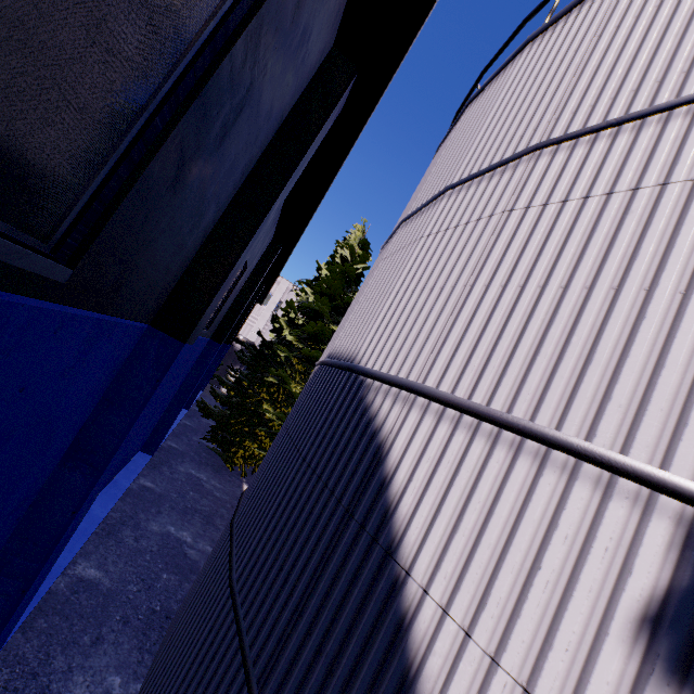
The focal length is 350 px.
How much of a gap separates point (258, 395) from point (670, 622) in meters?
15.8

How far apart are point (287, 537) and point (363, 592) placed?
1371mm

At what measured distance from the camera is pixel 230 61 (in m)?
2.58

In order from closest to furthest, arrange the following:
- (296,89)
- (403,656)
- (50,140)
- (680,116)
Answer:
(50,140)
(403,656)
(680,116)
(296,89)

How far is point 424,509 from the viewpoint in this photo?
2797 mm

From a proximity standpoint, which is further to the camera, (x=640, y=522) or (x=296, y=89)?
(x=296, y=89)

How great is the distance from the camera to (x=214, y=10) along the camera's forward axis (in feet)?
7.47

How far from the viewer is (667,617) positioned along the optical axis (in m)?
1.73

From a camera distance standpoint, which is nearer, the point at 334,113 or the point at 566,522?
the point at 566,522

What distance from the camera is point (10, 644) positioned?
510 cm

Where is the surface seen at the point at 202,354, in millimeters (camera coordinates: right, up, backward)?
(-5857, -285, -14039)

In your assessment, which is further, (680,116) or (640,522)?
(680,116)

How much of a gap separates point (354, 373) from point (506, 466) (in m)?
2.44

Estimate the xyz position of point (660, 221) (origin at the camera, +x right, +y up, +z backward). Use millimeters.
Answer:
(2339, 933, -2586)

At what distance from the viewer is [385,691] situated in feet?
7.74

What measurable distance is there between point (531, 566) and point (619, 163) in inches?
133

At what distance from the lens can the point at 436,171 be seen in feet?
21.4

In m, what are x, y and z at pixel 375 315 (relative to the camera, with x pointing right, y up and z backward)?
(0.42, 0.47, -5.09)

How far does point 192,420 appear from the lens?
21.6 m

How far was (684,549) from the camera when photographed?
70.7 inches

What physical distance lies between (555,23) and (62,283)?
7.38 m

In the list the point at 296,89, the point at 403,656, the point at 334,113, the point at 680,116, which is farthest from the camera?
the point at 334,113

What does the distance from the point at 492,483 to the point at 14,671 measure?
23.2 ft
